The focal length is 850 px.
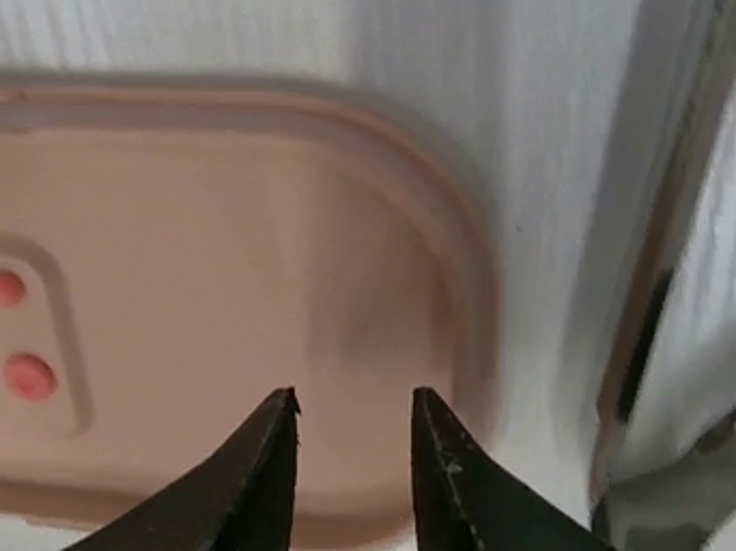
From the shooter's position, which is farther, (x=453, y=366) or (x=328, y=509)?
(x=328, y=509)

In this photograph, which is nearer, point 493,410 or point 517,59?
point 517,59

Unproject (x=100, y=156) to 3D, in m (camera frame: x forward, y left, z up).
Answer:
(0.151, 0.048, 0.021)

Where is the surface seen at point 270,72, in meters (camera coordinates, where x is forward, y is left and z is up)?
(0.139, 0.016, 0.033)

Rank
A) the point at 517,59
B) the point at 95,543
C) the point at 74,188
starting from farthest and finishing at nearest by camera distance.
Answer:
the point at 74,188 → the point at 517,59 → the point at 95,543

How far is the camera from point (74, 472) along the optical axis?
191 mm

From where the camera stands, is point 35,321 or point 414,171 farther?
point 35,321

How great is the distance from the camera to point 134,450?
184mm

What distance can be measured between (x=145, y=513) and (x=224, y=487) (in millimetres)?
10

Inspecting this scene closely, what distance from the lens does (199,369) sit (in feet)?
0.557

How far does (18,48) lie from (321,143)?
0.180 feet

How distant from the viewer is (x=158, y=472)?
0.609 ft

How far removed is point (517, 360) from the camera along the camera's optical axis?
158 mm

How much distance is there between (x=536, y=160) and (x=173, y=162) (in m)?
0.063

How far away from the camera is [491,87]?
0.441ft

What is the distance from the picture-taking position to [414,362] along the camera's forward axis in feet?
0.530

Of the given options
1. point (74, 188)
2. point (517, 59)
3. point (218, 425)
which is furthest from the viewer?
point (218, 425)

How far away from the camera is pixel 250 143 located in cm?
14.5

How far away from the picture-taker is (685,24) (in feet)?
0.409

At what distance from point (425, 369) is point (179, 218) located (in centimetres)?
5.4

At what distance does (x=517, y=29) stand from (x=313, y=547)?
119 mm

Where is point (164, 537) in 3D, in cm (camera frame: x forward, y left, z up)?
(8.2, 2.0, -2.5)
